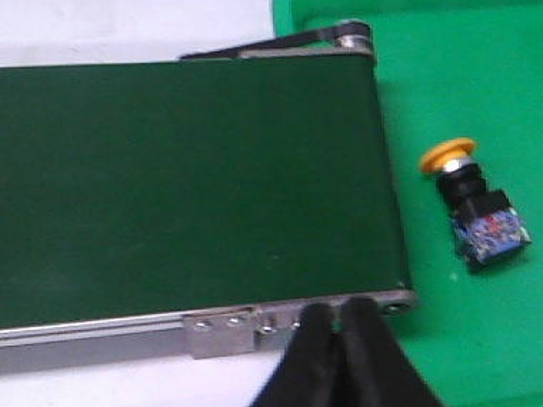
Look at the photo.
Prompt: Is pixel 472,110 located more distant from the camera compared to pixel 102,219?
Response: yes

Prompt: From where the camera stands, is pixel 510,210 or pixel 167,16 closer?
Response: pixel 510,210

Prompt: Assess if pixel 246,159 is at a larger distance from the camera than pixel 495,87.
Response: no

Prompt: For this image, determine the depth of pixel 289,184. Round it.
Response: approx. 36 centimetres

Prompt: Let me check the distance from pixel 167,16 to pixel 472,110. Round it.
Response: approx. 23 centimetres

